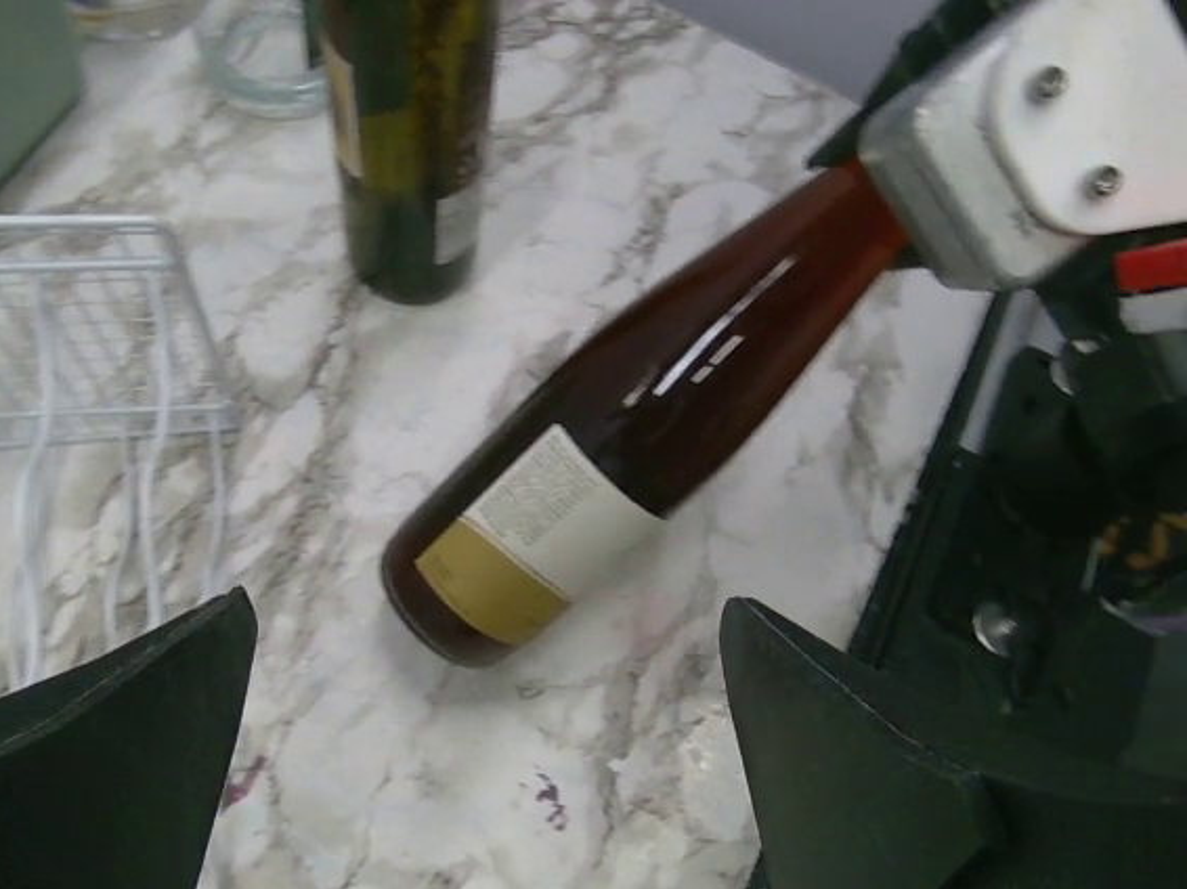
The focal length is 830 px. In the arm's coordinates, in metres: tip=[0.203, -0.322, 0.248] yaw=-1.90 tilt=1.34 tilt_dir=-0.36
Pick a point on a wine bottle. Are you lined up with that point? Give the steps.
Wine bottle: pixel (672, 386)
Spot straight below the gripper: (440, 798)
Error right in the picture ≈ 0.068 m
Error up in the picture ≈ 0.115 m
Picture right, in the arm's axes = (cos(yaw), sin(yaw)) = (cos(-1.90), sin(-1.90)) = (-0.323, -0.946)
Picture up, in the arm's axes = (-sin(yaw), cos(yaw)) = (0.946, -0.323)
Move = error right * picture right + error up * picture up = 0.068 * (-0.323, -0.946) + 0.115 * (0.946, -0.323) = (0.087, -0.101) m
New position = tip + move = (0.203, -0.322) + (0.087, -0.101) = (0.290, -0.423) m
Distance to move = sqrt(0.087^2 + (-0.101)^2) = 0.133 m
Lined up (within 0.02 m)? 0.133 >= 0.02, so no
